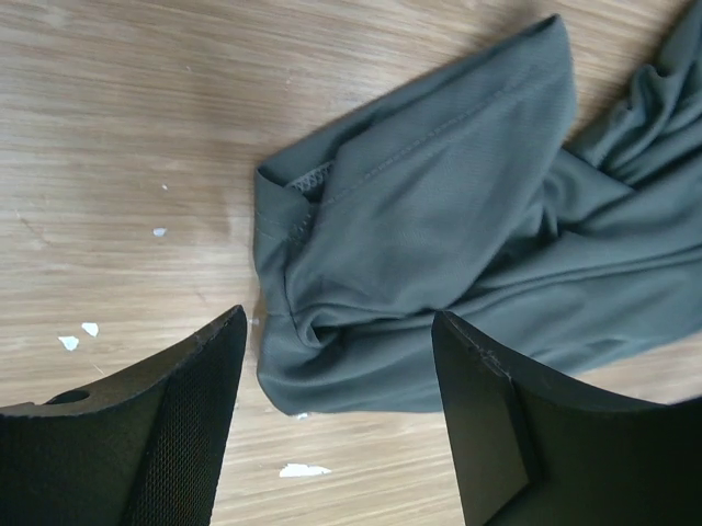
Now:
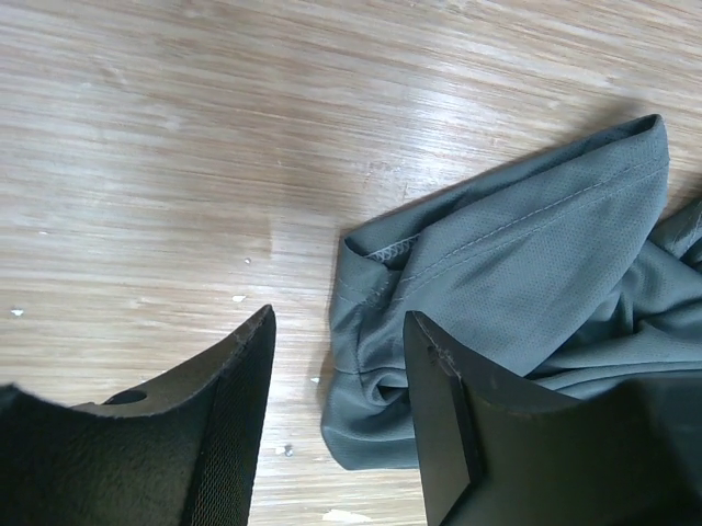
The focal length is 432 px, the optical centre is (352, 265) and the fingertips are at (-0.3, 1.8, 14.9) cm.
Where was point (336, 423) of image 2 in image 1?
[272, 371]
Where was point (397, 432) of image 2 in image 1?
[335, 373]
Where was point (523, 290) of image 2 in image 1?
[447, 207]
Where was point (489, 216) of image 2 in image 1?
[404, 131]
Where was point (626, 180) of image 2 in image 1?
[534, 82]
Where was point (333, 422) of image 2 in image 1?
[269, 370]
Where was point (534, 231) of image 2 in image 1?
[451, 143]
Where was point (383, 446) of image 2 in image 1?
[322, 389]
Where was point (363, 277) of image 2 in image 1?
[283, 210]
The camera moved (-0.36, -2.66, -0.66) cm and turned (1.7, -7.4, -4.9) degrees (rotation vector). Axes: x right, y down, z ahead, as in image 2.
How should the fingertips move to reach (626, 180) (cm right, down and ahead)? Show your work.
In image 1: (534, 82)
Lens distortion: small
Corrected for the turn = (534, 82) rotated by (-1.7, 7.4, 4.9) degrees = (617, 104)
Parallax in y = 104 − 180 = -76 px
Pixels from centre = 104 − 265 = -161 px
Depth = (focal length × move down − pixels from centre × move ahead) ÷ parallax = (432 × (-2.66) − (-161) × (-0.66)) ÷ (-76) = (-1149.12 − 106.26) ÷ (-76) = -1255.38 ÷ (-76) = 16.5 cm
Right of the camera ≈ 10.6 cm
Down from the camera ≈ -3.3 cm
Offset = (right, down, depth) − fingertips = (10.6, -3.3, 16.5) − (-0.3, 1.8, 14.9) = (10.9, -5.1, 1.6) cm
If I closed now, would that point be between the fingertips? no
